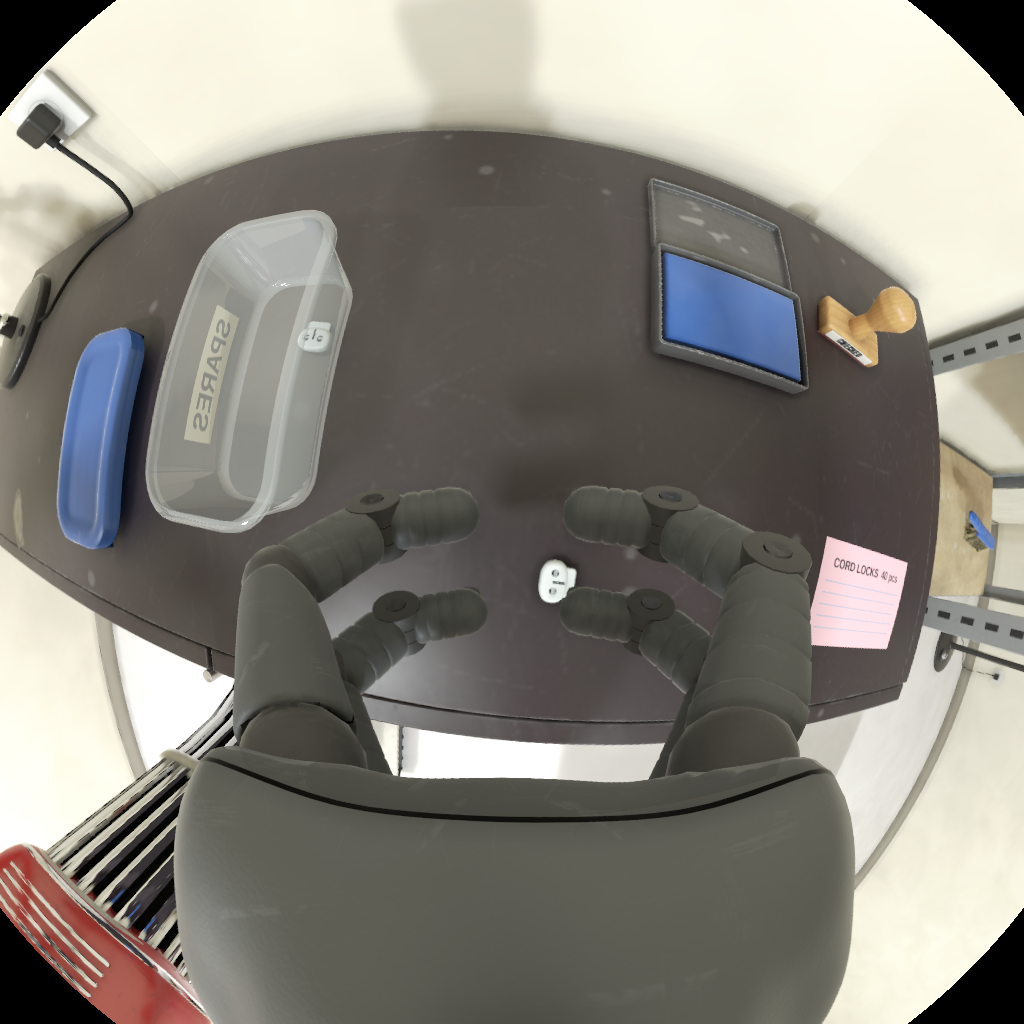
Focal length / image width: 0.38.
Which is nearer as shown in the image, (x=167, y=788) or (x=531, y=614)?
(x=531, y=614)

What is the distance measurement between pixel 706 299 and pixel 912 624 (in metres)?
0.343

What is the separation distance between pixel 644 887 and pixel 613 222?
28.6 centimetres

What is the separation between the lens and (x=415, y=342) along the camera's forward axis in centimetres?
19.7

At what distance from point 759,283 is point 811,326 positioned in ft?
0.193

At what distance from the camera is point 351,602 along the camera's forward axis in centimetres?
19.9

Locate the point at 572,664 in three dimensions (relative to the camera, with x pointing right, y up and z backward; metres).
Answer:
(0.033, -0.084, -0.203)

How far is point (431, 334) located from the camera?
19.7 cm

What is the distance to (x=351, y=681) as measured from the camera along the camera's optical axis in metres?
0.096

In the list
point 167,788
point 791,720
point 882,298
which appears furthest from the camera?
point 167,788

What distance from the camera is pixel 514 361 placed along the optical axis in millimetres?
199

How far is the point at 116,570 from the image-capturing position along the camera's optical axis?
19.3cm

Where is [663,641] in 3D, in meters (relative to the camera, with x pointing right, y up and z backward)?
(0.044, -0.038, -0.104)

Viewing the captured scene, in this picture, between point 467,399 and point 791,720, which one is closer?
point 791,720

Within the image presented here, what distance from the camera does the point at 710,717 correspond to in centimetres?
4.2

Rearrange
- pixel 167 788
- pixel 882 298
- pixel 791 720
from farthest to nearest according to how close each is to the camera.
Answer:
pixel 167 788, pixel 882 298, pixel 791 720

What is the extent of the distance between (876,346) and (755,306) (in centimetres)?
12.9

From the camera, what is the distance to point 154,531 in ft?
0.637

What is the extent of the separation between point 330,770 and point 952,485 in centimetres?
116.5

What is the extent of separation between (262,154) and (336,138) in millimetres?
81

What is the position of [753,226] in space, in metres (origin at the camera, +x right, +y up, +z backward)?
(0.181, 0.214, -0.197)

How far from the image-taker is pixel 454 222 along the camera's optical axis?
195 millimetres

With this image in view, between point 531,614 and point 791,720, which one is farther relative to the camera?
point 531,614
